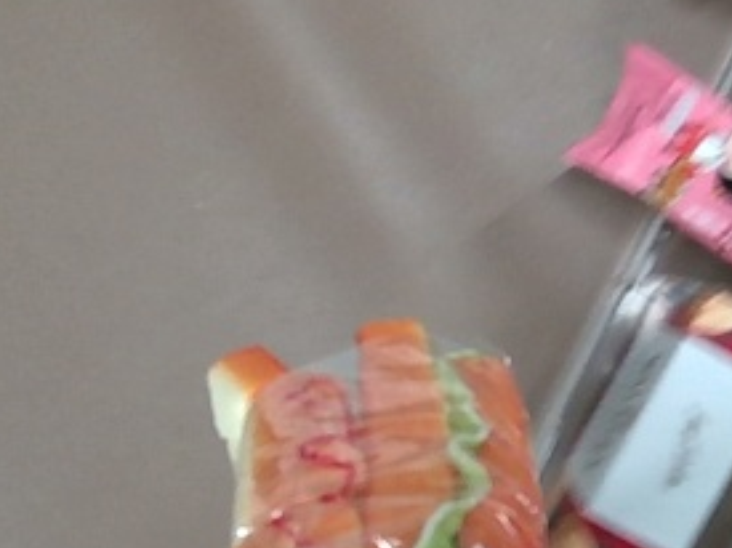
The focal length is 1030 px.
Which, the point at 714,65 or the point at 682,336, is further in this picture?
the point at 714,65

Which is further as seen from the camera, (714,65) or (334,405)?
(714,65)

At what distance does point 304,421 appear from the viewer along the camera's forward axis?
15.5 cm

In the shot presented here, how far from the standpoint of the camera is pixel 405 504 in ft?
0.436

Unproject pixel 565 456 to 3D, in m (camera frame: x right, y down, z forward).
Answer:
(0.091, 0.083, 0.455)

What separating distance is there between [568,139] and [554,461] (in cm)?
14.8

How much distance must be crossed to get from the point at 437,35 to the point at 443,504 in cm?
37.8

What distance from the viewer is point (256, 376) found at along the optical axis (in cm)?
17.5

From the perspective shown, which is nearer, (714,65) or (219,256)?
(714,65)

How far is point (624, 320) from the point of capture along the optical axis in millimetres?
465

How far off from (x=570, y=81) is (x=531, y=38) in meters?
0.027

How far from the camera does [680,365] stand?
1.162 feet

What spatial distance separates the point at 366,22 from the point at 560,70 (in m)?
0.092

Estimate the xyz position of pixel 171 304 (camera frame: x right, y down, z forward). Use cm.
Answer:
(-9.1, 1.6, 50.0)

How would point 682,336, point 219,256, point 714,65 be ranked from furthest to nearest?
point 219,256 > point 714,65 > point 682,336

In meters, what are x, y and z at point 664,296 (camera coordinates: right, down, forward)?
(0.131, 0.010, 0.440)

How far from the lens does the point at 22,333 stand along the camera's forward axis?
51.0 cm

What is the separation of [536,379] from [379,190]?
11.5cm

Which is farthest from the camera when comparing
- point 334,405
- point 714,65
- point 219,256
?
point 219,256

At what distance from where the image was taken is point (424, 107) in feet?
1.586

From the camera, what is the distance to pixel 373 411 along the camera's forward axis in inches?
6.14

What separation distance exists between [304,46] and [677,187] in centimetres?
19.0

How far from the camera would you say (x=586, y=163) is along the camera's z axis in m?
0.412
